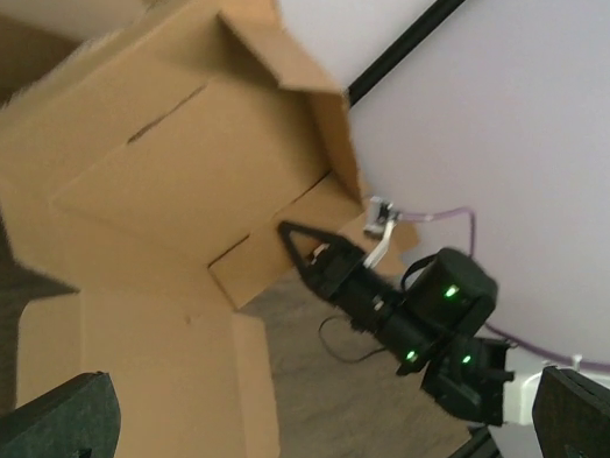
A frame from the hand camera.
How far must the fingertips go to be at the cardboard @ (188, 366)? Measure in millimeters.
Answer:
311 mm
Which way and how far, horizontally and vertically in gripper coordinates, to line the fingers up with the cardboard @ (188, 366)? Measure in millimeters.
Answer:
left: 112 mm / down: 187 mm
